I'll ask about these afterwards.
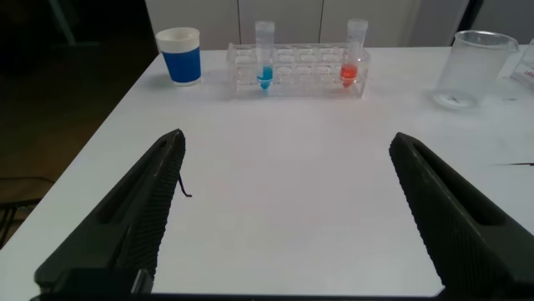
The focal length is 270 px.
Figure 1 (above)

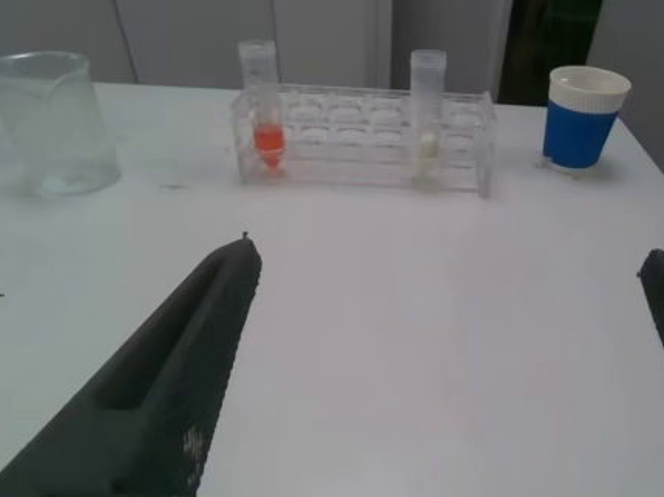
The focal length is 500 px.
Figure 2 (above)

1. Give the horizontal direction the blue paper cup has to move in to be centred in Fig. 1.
Right
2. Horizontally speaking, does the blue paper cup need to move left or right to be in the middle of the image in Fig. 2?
Left
